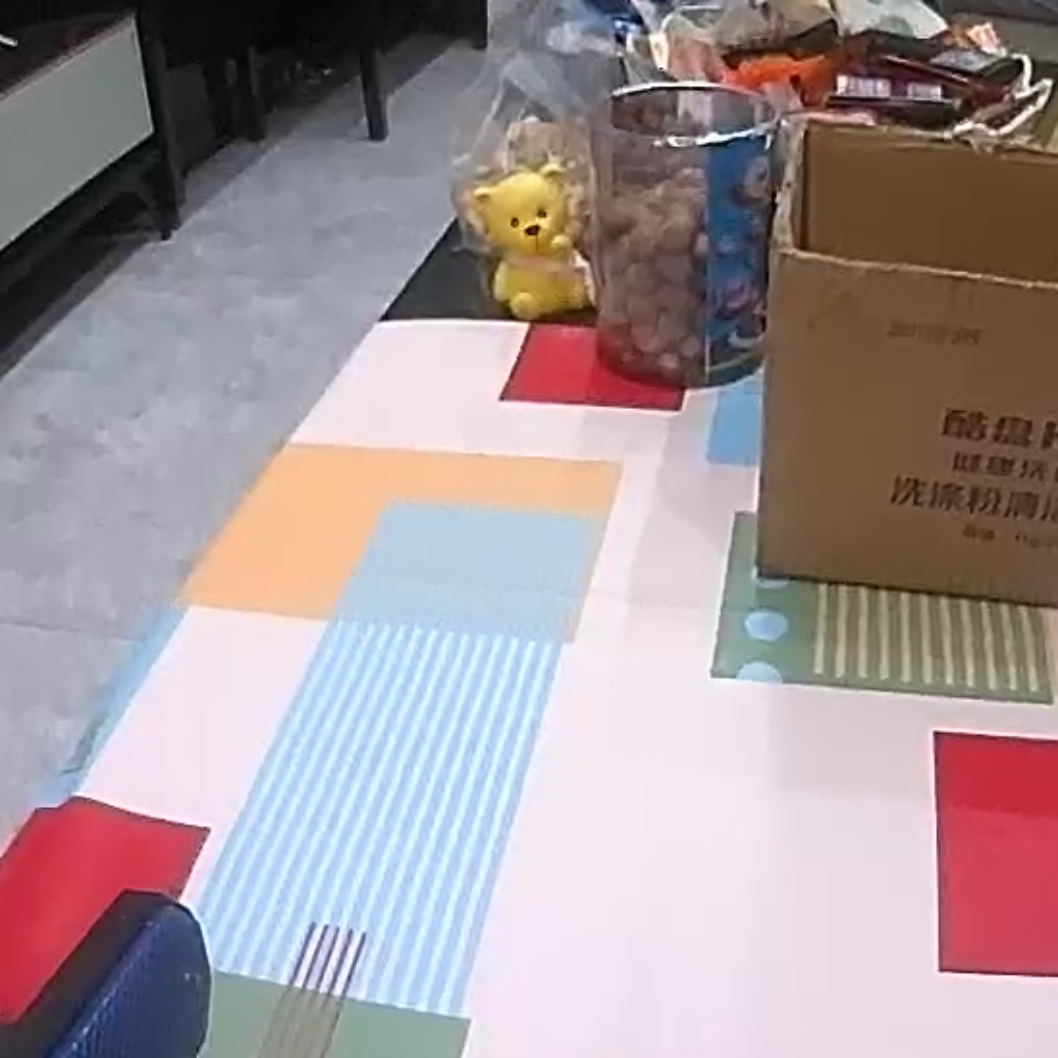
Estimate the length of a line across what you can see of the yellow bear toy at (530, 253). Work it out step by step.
Real span ≈ 8.7 cm
Endpoints: (510, 173), (546, 317)
Apparent span = √((546 − 510)² + (317 − 173)²) = 148 px
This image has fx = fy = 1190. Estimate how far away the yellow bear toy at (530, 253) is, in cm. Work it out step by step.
Distance = focal length × real span ÷ apparent span = 1190 × 8.7 ÷ 148 = 70.0 cm
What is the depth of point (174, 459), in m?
1.29
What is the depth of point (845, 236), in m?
0.54
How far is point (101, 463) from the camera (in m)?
1.29
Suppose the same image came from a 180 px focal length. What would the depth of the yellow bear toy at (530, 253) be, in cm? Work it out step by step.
Distance = focal length × real span ÷ apparent span = 180 × 8.7 ÷ 148 = 10.6 cm
